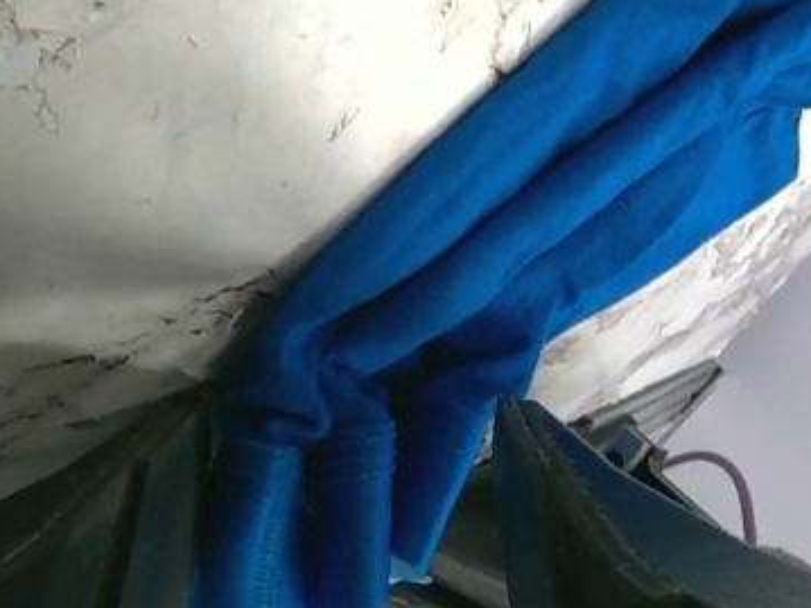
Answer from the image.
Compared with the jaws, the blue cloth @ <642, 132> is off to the right.
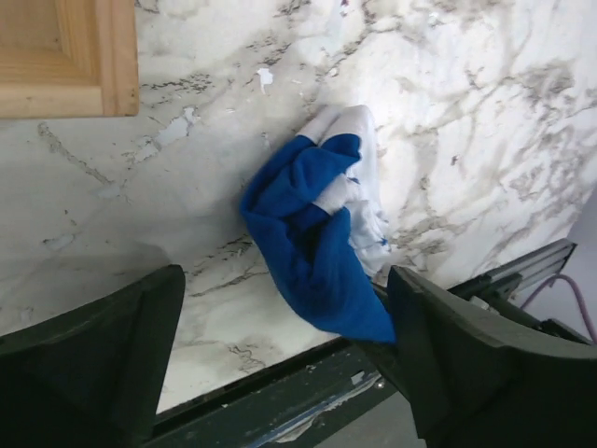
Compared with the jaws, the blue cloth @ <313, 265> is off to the right.
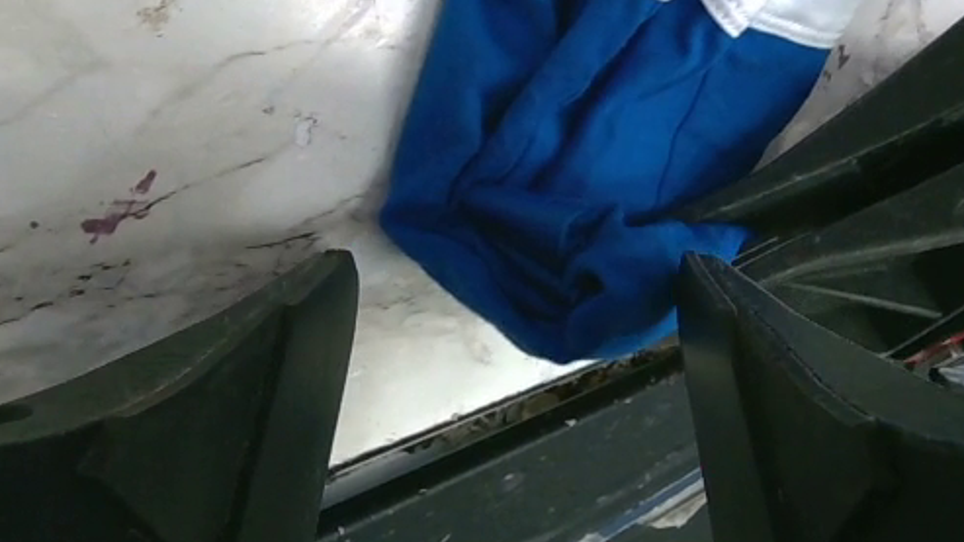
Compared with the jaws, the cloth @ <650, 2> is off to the right.
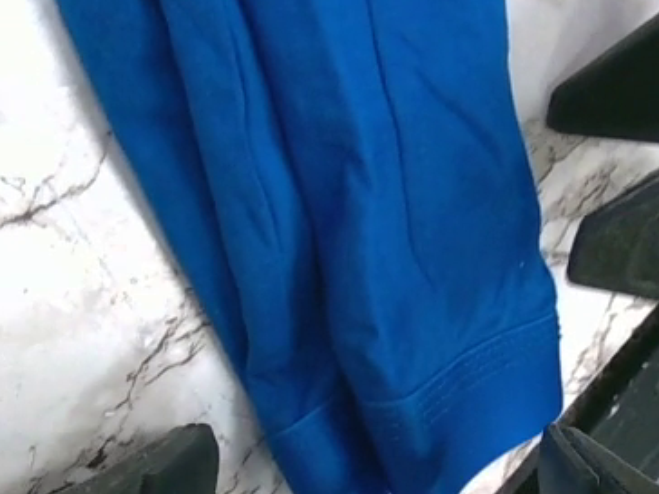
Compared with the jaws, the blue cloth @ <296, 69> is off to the left.
